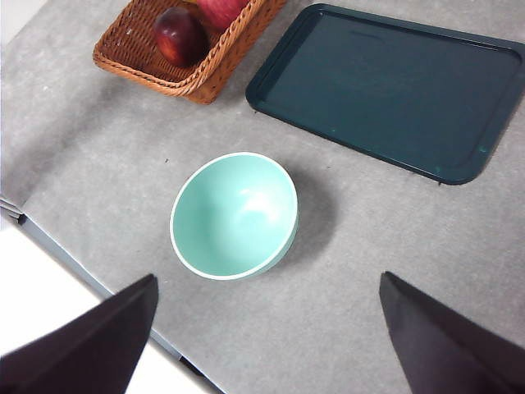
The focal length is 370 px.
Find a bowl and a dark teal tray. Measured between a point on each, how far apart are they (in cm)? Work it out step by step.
Bowl: pixel (234, 221), depth: about 38.1 cm
Dark teal tray: pixel (422, 98), depth: about 36.9 cm
Offset across the image: about 22.5 cm
Depth offset = 38.1 - 36.9 = 1.2 cm
Straight-line distance = sqrt(offset across the image^2 + depth offset^2) = sqrt(22.5^2 + 1.2^2) = 22.5 cm
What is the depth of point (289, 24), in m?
0.474
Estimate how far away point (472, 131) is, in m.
0.340
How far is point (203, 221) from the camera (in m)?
0.378
